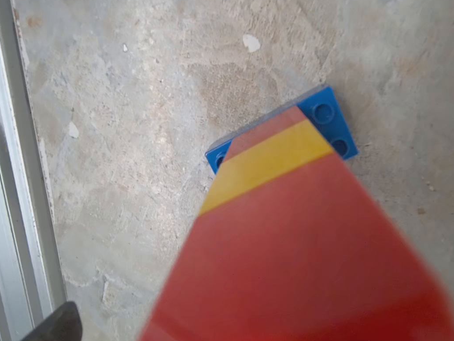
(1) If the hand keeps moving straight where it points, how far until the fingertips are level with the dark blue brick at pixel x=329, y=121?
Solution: roughly 6.1 centimetres
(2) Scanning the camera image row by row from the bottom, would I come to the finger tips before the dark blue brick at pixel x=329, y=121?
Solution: yes
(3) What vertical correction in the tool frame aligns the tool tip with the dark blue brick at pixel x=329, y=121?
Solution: 3.8 centimetres up
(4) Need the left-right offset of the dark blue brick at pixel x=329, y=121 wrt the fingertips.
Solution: 4.6 centimetres to the right
